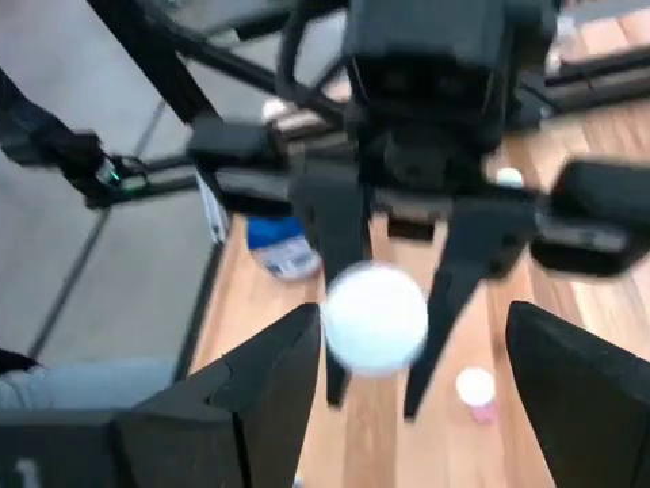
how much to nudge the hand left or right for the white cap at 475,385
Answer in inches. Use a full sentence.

The horizontal offset in the image from the tool tip to the white cap at 475,385 is 2.4in to the right.

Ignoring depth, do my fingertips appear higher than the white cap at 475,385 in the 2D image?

Yes.

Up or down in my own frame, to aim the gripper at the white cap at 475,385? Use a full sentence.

For pointing at the white cap at 475,385, the required vertical shift in the gripper's frame is down.

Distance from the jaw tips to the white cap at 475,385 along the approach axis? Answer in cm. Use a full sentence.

The forward offset of the white cap at 475,385 from the gripper's fingertips along the approach axis is 16.8cm.

